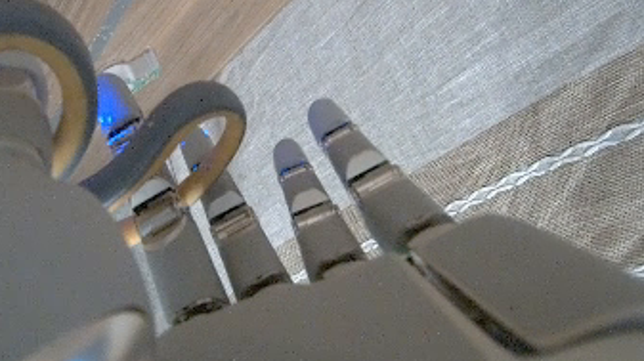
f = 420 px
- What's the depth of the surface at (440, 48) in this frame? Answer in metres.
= 0.492
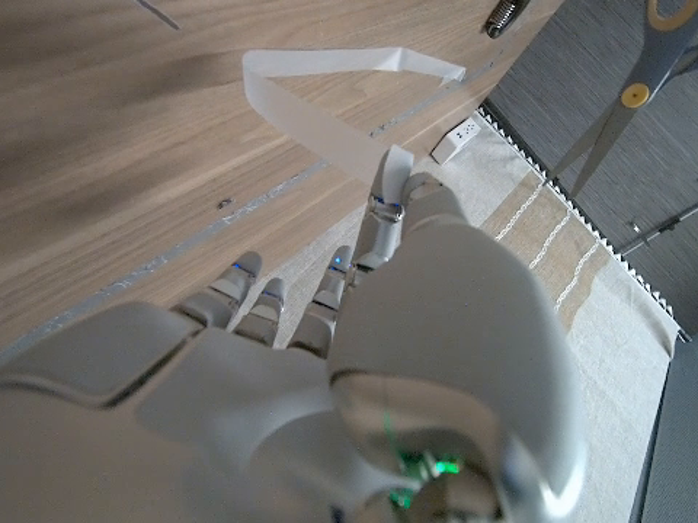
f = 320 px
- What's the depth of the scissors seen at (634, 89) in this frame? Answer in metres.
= 0.264
